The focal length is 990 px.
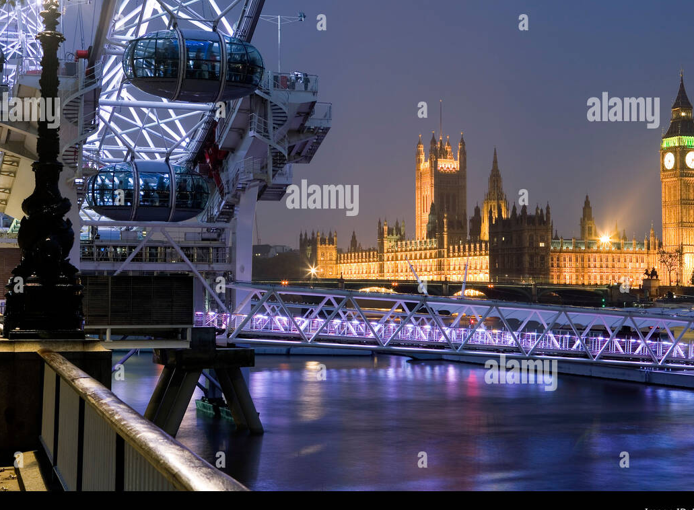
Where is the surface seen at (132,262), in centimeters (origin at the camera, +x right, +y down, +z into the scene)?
(-1015, 37, 4669)

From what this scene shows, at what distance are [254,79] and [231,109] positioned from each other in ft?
36.3

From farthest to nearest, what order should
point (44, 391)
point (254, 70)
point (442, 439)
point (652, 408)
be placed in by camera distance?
1. point (652, 408)
2. point (442, 439)
3. point (254, 70)
4. point (44, 391)

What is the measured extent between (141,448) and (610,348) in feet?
160

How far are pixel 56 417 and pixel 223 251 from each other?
4118 centimetres

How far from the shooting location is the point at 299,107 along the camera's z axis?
44024mm

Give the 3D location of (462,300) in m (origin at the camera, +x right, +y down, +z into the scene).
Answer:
(5.15, 2.02, 44.40)

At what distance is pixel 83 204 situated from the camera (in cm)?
4697

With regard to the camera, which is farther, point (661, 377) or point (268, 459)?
point (661, 377)

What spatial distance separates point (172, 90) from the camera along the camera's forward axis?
3333 centimetres

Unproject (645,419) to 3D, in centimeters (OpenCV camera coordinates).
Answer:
(1416, 779, 4765)

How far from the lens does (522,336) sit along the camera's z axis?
48090mm

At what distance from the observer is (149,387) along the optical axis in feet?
181

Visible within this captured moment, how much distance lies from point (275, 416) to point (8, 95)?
61.1 feet

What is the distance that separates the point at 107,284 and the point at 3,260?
3319 centimetres

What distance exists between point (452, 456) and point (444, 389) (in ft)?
75.8

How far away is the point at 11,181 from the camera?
5261 centimetres

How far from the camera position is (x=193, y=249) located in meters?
47.8

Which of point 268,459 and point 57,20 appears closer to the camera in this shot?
point 57,20

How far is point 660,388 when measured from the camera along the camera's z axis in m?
59.0

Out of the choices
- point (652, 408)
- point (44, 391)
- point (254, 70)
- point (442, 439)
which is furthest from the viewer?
point (652, 408)

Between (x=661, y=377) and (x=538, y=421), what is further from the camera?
(x=661, y=377)
